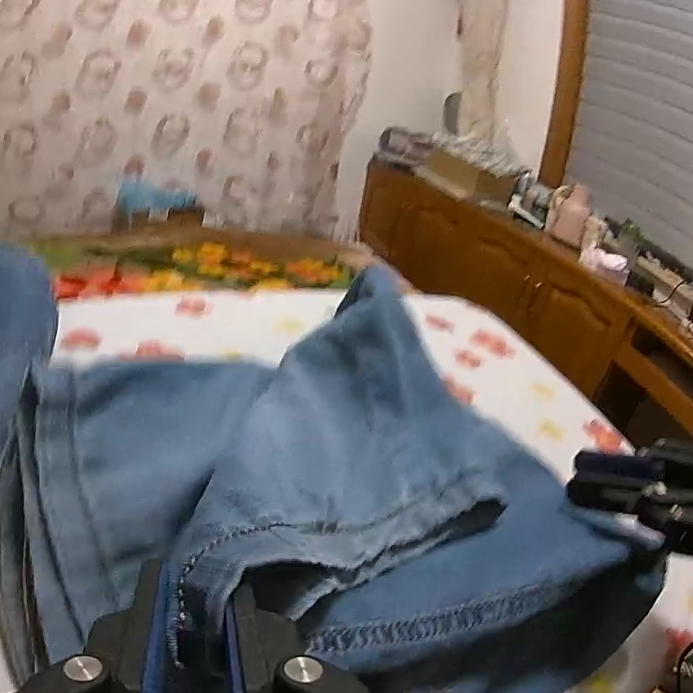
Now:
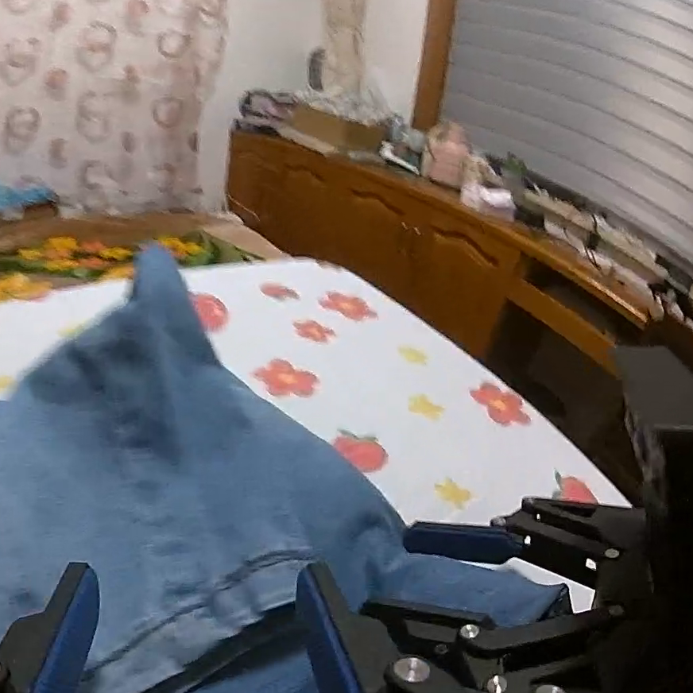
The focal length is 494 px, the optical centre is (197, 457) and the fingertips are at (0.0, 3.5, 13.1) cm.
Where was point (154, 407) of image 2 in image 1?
[391, 376]
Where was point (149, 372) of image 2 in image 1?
[385, 352]
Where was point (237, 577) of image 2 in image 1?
[456, 481]
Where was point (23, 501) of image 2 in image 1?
[305, 426]
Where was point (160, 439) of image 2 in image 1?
[396, 397]
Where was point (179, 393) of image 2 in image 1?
[404, 370]
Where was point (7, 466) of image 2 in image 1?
[290, 403]
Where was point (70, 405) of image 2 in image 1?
[327, 371]
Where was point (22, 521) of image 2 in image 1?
[307, 438]
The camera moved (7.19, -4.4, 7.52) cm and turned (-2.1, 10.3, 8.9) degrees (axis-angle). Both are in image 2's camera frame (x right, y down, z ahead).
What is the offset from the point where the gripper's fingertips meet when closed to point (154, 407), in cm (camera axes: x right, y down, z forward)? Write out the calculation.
Same point in image 1: (391, 376)
Lens distortion: too large to triangulate
Depth ≈ 18.0 cm
Right of the camera = (x − centre x) × depth ÷ focal length = (154 − 197) × 18.0 ÷ 494 = -1.6 cm
Down from the camera = (y − centre y) × depth ÷ focal length = (407 − 457) × 18.0 ÷ 494 = -1.8 cm
From the fingertips = (right, down, depth) − fingertips = (-1.6, -1.8, 18.0) − (0.0, 3.5, 13.1) = (-1.6, -5.3, 4.9) cm
Would the fingertips close on that exact spot? no
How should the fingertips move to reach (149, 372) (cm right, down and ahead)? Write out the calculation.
Same point in image 1: (385, 352)
Lens distortion: too large to triangulate
Depth ≈ 18.5 cm
Right of the camera = (x − centre x) × depth ÷ focal length = (149 − 197) × 18.5 ÷ 494 = -1.8 cm
Down from the camera = (y − centre y) × depth ÷ focal length = (372 − 457) × 18.5 ÷ 494 = -3.2 cm
From the fingertips = (right, down, depth) − fingertips = (-1.8, -3.2, 18.5) − (0.0, 3.5, 13.1) = (-1.8, -6.7, 5.4) cm
Would the fingertips close on that exact spot? no
